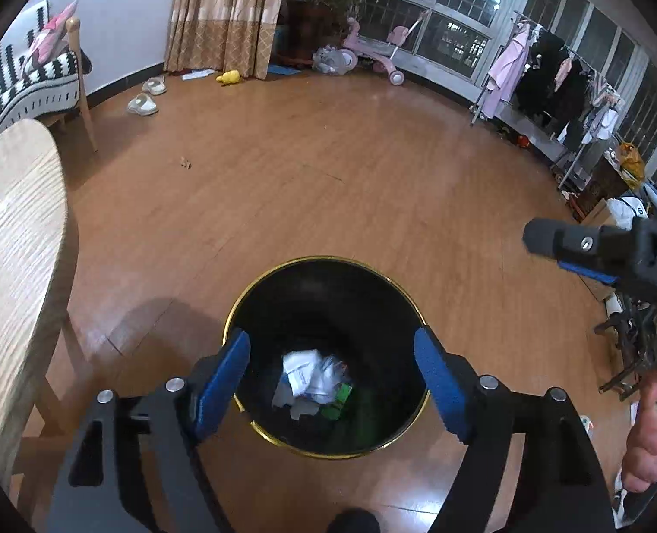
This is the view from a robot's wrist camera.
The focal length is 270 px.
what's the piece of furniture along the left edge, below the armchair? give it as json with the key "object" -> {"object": "wooden table"}
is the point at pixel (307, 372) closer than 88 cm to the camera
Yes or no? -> yes
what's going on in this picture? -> a gripper is held over a black bin with a gold rim and some trash inside, in a room with a brown floor, a table, an armchair and clothes hanging by the windows.
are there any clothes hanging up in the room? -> yes, on a rack by the windows
